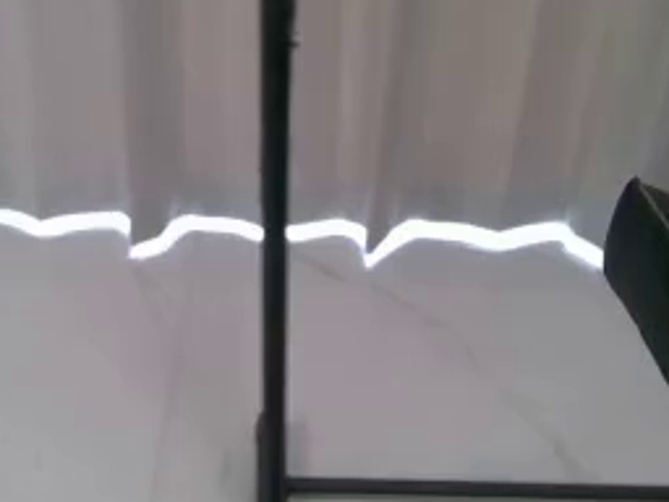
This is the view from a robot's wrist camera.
[request] the depth at the point at column 53, row 482?
[reply] Looks like 1.06m.
[request] What's the z-distance of the point at column 469, row 479 from the camera?
[reply] It's roughly 1.13m from the lens.
[request] Give me the depth of the point at column 463, row 309.
[reply] Estimated at 1.44m.
[request] Tell me if the point at column 171, row 270 is beyond 0.6m from the camera.
[reply] yes
[request] Along the viewing direction, how far away is the point at column 578, row 40?
[reply] I'd estimate 1.42m.
[request] How far is the point at column 469, row 479 away from the point at column 578, row 40?
[reply] They're about 0.73m apart.
[request] depth from camera for the point at column 422, row 116
[reply] About 1.49m.
[request] Tell me the distance between the camera and the point at column 111, row 173.
[reply] Maybe 1.48m.
